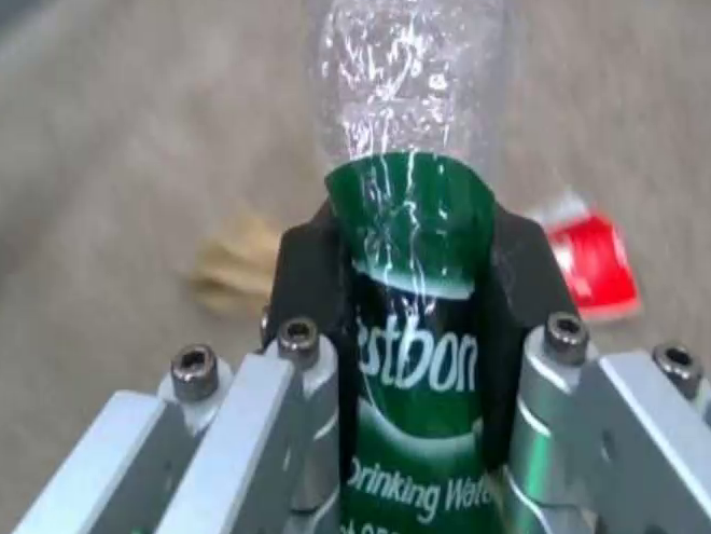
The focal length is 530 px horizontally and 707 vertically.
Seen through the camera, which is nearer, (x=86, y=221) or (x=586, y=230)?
(x=586, y=230)

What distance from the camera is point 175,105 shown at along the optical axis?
0.67 m

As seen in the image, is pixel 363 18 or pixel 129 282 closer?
pixel 363 18

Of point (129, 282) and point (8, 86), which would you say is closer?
point (129, 282)

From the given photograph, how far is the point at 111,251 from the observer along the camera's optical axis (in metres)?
0.57

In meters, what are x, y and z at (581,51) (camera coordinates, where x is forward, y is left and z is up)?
(0.689, -0.302, 0.217)

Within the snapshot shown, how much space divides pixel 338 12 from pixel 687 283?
1.772 ft

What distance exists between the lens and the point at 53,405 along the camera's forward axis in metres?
0.49

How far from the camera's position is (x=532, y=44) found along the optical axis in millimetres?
699

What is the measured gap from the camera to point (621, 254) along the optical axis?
0.50 meters

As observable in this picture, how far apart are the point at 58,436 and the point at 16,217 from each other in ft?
0.75

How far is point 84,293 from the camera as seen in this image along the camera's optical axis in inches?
21.49

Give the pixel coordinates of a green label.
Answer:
[415,343]

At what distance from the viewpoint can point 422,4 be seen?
0.362ft

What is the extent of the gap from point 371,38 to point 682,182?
1.972 ft

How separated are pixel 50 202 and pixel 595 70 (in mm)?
685

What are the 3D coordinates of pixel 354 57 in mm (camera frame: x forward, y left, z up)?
(111, 0, 34)

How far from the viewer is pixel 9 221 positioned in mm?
592
